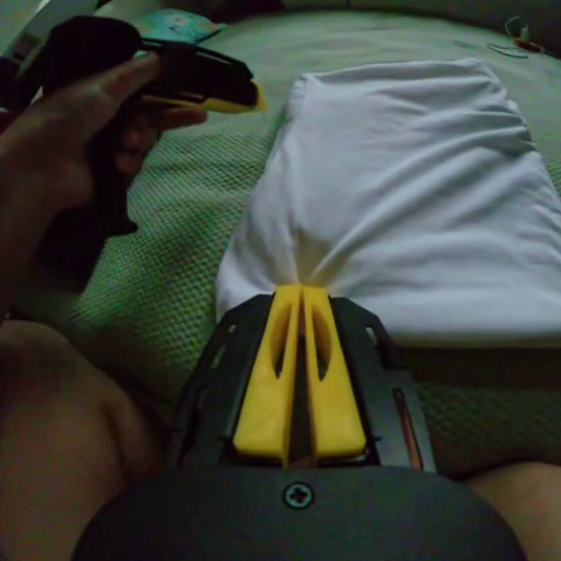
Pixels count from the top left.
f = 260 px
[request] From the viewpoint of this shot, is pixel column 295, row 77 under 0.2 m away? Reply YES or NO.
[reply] NO
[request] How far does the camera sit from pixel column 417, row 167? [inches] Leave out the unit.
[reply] 8.4
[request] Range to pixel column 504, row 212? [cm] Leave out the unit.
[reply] 17.2
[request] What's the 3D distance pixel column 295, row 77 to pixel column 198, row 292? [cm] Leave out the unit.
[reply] 43.9
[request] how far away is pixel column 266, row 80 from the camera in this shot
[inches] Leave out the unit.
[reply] 16.9
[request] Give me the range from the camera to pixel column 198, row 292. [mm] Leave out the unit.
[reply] 249
